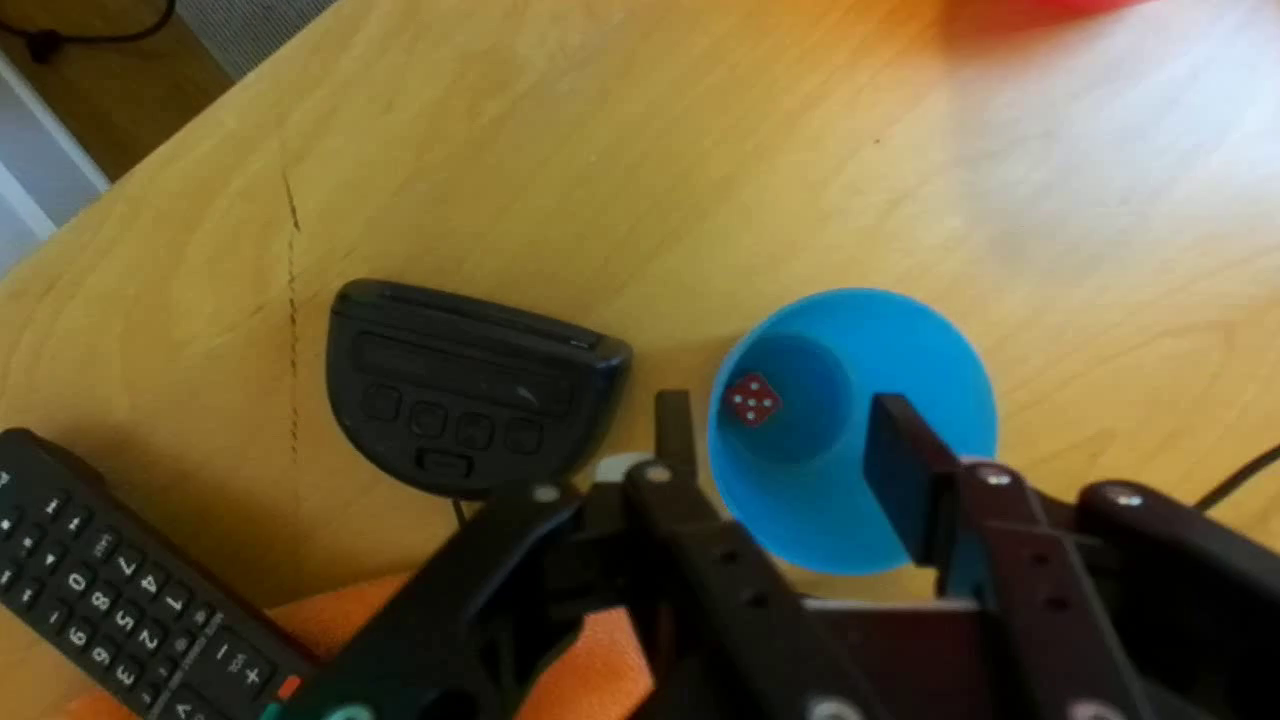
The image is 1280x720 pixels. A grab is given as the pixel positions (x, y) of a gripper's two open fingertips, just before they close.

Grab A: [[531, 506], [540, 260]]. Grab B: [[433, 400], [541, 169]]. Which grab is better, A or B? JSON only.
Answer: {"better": "A", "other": "finger_hits_object"}

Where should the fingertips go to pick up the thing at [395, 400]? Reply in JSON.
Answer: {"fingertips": [[448, 510], [508, 273]]}

